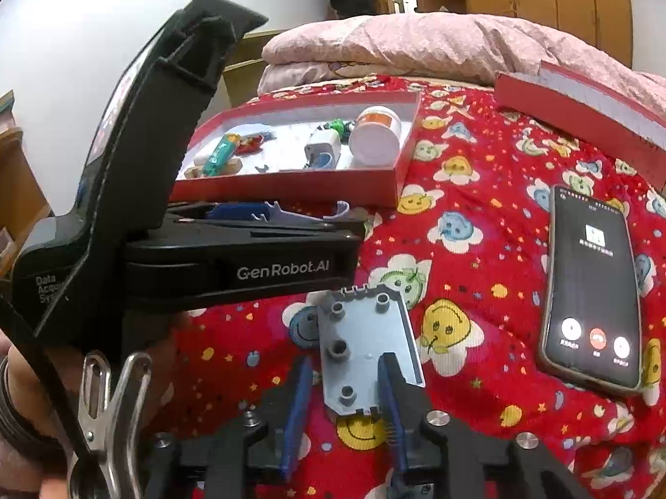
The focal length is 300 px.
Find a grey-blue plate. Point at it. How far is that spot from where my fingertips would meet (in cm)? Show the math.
Where the fingertips would meet: at (349, 367), depth ≈ 12.9 cm
Grey-blue plate: at (366, 348), depth ≈ 13.8 cm
Forward = object depth - fingertip depth = 13.8 - 12.9 = 0.9 cm
Right of the fingertips ≈ 0.8 cm
Down from the fingertips ≈ -0.7 cm
Straight-line distance = √(forward² + right² + down²) = √(0.9² + 0.8² + (-0.7)²) = 1.4 cm
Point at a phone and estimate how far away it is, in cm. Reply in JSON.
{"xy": [594, 290], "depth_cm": 13.9}
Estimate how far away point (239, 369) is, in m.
0.15
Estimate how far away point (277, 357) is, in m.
0.15
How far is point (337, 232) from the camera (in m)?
0.12
